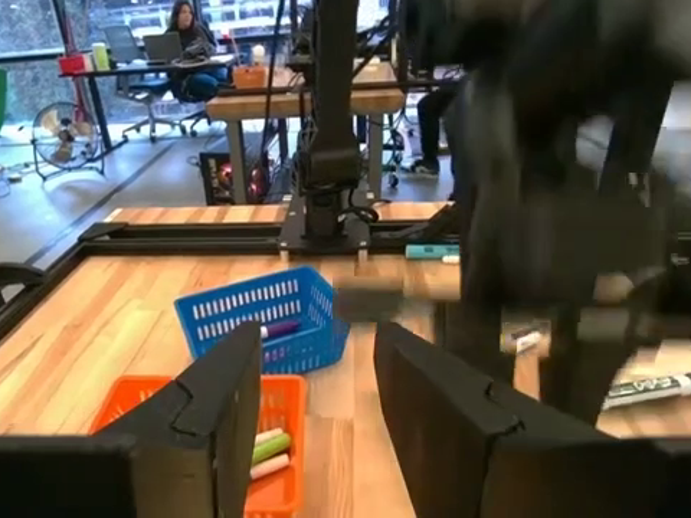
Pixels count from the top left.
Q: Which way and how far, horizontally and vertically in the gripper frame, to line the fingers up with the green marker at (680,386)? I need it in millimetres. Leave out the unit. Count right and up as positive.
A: 313, -164
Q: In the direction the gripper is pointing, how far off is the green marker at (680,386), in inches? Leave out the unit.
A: 8.7
